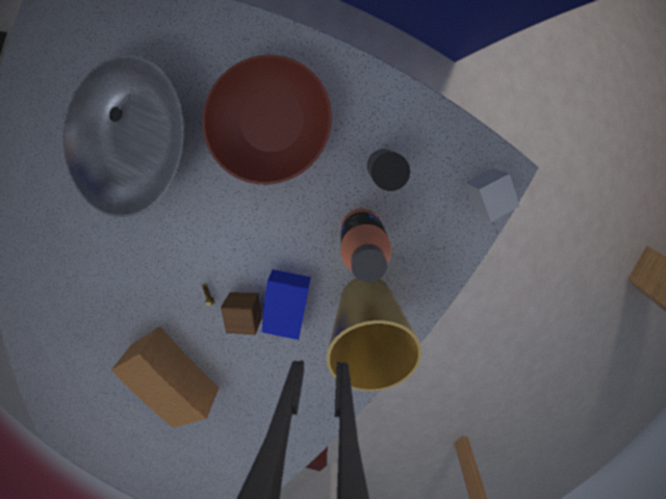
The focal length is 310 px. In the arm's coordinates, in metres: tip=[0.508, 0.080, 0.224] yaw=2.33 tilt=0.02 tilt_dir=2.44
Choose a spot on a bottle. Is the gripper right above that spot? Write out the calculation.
Bottle: pixel (364, 244)
Where the gripper would land: (331, 229)
Error right in the picture ≈ 0.030 m
Error up in the picture ≈ 0.016 m (as if seen from straight overhead; perspective puts the point's pixel below the landing spot)
Picture right, in the arm's axes = (cos(yaw), sin(yaw)) = (cos(2.33), sin(2.33)) = (-0.688, 0.725)
Picture up, in the arm's axes = (-sin(yaw), cos(yaw)) = (-0.725, -0.688)
Move = error right × picture right + error up × picture up = 0.030 × (-0.688, 0.725) + 0.016 × (-0.725, -0.688) = (-0.032, 0.011) m
Target = tip + move = (0.508, 0.080) + (-0.032, 0.011) = (0.476, 0.091) m
Length of the move = √((-0.032)² + 0.011²) = 0.034 m
Lined up (within 0.02 m)? 0.034 ≥ 0.02, so no
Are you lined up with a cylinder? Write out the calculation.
Cylinder: pixel (388, 169)
Where the gripper would land: (331, 229)
Error right in the picture ≈ 0.053 m
Error up in the picture ≈ 0.075 m
Picture right, in the arm's axes = (cos(yaw), sin(yaw)) = (cos(2.33), sin(2.33)) = (-0.688, 0.725)
Picture up, in the arm's axes = (-sin(yaw), cos(yaw)) = (-0.725, -0.688)
Move = error right × picture right + error up × picture up = 0.053 × (-0.688, 0.725) + 0.075 × (-0.725, -0.688) = (-0.091, -0.013) m
Target = tip + move = (0.508, 0.080) + (-0.091, -0.013) = (0.417, 0.067) m
Length of the move = √((-0.091)² + (-0.013)²) = 0.092 m
Lined up (within 0.02 m)? 0.092 ≥ 0.02, so no
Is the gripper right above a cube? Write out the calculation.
Cube: pixel (241, 313)
Where the gripper would land: (331, 229)
Error right in the picture ≈ -0.103 m
Error up in the picture ≈ -0.091 m
Picture right, in the arm's axes = (cos(yaw), sin(yaw)) = (cos(2.33), sin(2.33)) = (-0.688, 0.725)
Picture up, in the arm's axes = (-sin(yaw), cos(yaw)) = (-0.725, -0.688)
Move = error right × picture right + error up × picture up = -0.103 × (-0.688, 0.725) + (-0.091) × (-0.725, -0.688) = (0.137, -0.012) m
Target = tip + move = (0.508, 0.080) + (0.137, -0.012) = (0.645, 0.068) m
Length of the move = √(0.137² + (-0.012)²) = 0.138 m
Lined up (within 0.02 m)? 0.138 ≥ 0.02, so no
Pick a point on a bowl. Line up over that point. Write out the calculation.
Bowl: pixel (266, 120)
Where the gripper would land: (331, 229)
Error right in the picture ≈ -0.068 m
Error up in the picture ≈ 0.121 m
Picture right, in the arm's axes = (cos(yaw), sin(yaw)) = (cos(2.33), sin(2.33)) = (-0.688, 0.725)
Picture up, in the arm's axes = (-sin(yaw), cos(yaw)) = (-0.725, -0.688)
Move = error right × picture right + error up × picture up = -0.068 × (-0.688, 0.725) + 0.121 × (-0.725, -0.688) = (-0.041, -0.133) m
Target = tip + move = (0.508, 0.080) + (-0.041, -0.133) = (0.467, -0.053) m
Length of the move = √((-0.041)² + (-0.133)²) = 0.139 m
Lined up to begin with (within 0.02 m)? 0.139 ≥ 0.02, so no
